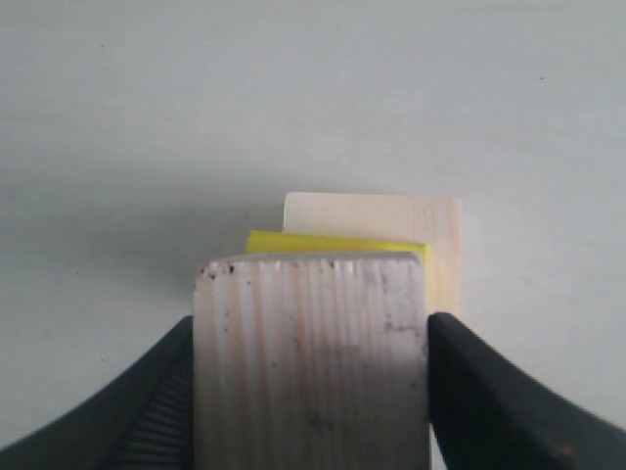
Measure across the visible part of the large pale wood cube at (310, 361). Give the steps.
Physical span ≈ 4.8 cm
Edge pixels: (195, 363), (427, 360)
Apparent span = √((427 - 195)² + (363 - 360)²) = 232 px
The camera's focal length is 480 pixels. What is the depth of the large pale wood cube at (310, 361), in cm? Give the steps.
Depth = focal length · physical span / apparent span = 480 · 4.8 / 232 = 9.9 cm
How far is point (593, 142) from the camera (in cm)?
26.7
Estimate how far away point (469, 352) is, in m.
0.094
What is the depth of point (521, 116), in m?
0.278
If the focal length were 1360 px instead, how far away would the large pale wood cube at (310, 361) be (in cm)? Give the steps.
Depth = focal length · physical span / apparent span = 1360 · 4.8 / 232 = 28.1 cm
